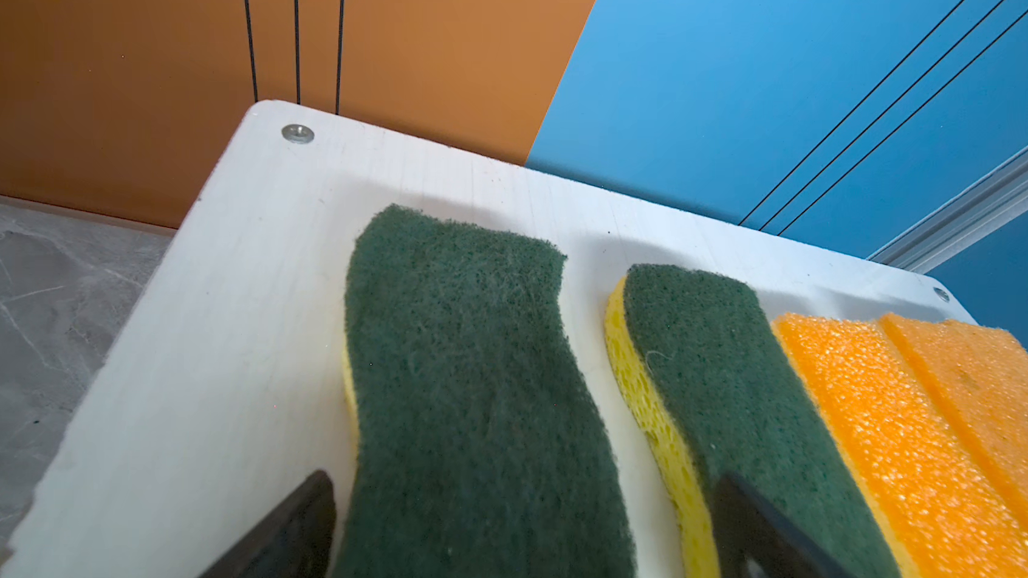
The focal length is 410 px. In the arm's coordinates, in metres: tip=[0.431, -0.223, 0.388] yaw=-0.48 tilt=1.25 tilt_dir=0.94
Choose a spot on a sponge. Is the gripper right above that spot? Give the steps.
Sponge: pixel (485, 542)
Where the gripper would land: (522, 499)
Offset right in the image ≈ -0.008 m
Offset up in the image ≈ -0.009 m
Image right, in the arm's axes = (cos(yaw), sin(yaw)) = (cos(-0.48), sin(-0.48)) = (0.887, -0.462)
Image up, in the arm's axes = (-sin(yaw), cos(yaw)) = (0.462, 0.887)
Move = offset right × image right + offset up × image up = -0.008 × (0.887, -0.462) + (-0.009) × (0.462, 0.887) = (-0.011, -0.004) m
New position = tip + move = (0.431, -0.223) + (-0.011, -0.004) = (0.420, -0.227) m
Length of the move = √((-0.011)² + (-0.004)²) = 0.012 m
Lined up (within 0.02 m)? 0.012 < 0.02, so yes
